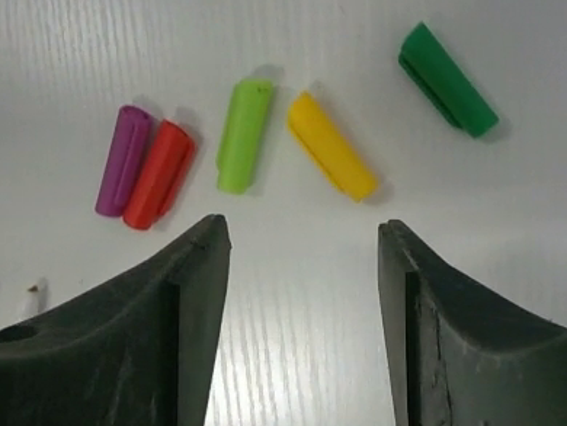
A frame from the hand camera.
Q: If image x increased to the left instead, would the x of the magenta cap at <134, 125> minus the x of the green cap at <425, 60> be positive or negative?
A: positive
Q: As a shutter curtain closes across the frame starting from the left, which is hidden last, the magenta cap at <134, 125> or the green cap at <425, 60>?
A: the green cap
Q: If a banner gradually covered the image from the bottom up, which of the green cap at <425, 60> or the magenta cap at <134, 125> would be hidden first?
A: the magenta cap
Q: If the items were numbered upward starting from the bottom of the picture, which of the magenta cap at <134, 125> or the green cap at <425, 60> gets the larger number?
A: the green cap
